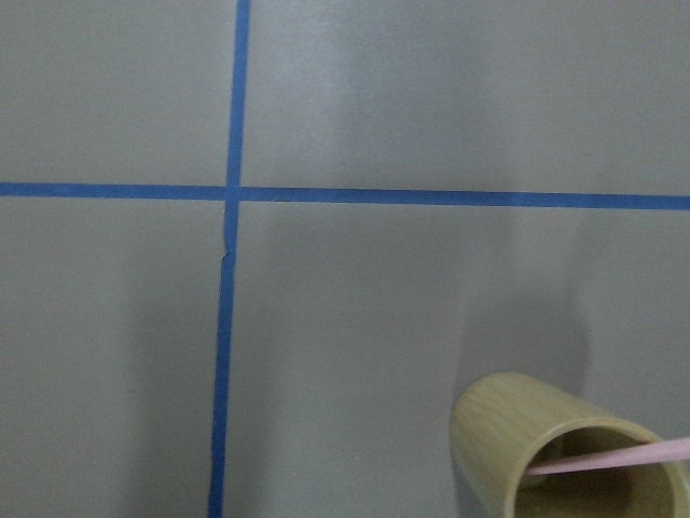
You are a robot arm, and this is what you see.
Operator: Find the tan wooden cup. Give the pixel, then the depth in centimeters.
Robot: (518,437), 24.6cm
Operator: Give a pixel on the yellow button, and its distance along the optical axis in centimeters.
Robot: Yellow button not visible
